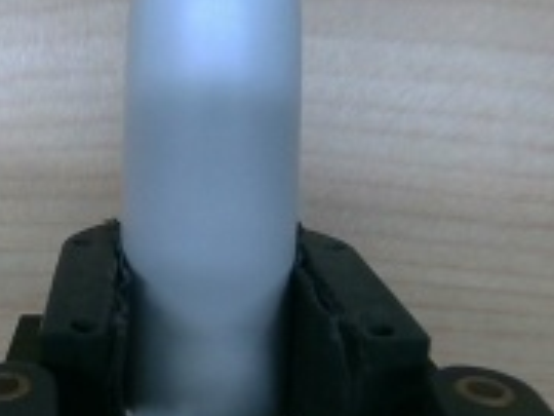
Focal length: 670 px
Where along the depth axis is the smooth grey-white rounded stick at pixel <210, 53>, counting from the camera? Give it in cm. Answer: Estimated at 8.2cm.
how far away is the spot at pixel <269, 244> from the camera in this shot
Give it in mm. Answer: That's 88mm.
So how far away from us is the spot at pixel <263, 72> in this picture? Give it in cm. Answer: The spot at pixel <263, 72> sits about 8.5cm away.
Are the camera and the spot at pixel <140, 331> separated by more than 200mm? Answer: no
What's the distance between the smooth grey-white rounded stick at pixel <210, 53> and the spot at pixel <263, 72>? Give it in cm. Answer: That's roughly 0.7cm.
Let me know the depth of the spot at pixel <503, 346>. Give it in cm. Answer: It's about 15.6cm away.
